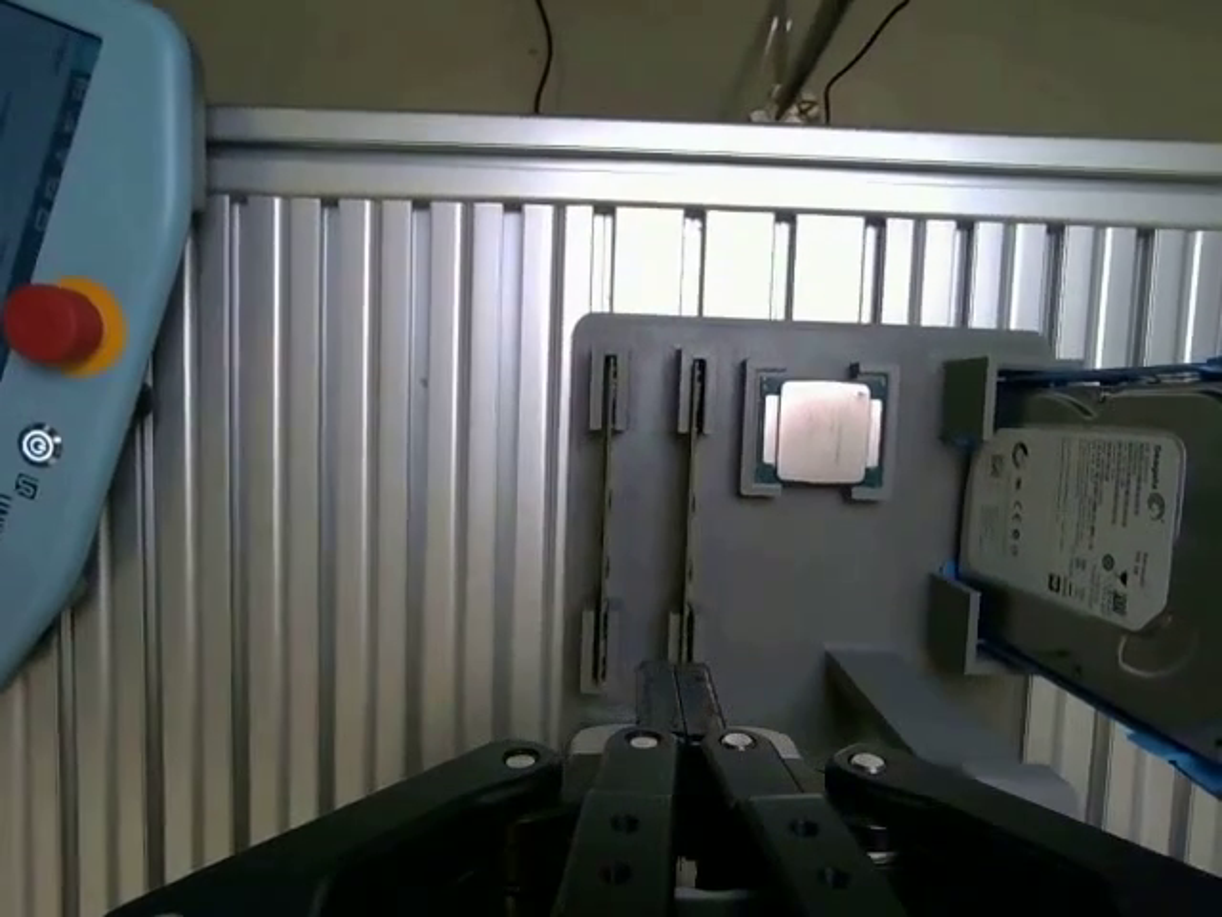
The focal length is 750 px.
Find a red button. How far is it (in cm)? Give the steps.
Location: (52, 323)
Endpoints: (52, 285), (52, 363)
Span in the image = 363 - 285 = 78 px
True span ~ 2.8 cm
Depth = focal length * true span / span in the image = 750 * 2.8 / 78 = 26.9 cm
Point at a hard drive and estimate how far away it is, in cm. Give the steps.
Location: (1093, 505)
Endpoints: (1090, 383), (1090, 698)
Span in the image = 698 - 383 = 315 px
True span ~ 10.3 cm
Depth = focal length * true span / span in the image = 750 * 10.3 / 315 = 24.5 cm
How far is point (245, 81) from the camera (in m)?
1.147
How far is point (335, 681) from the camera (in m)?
0.340
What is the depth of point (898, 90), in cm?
114.5
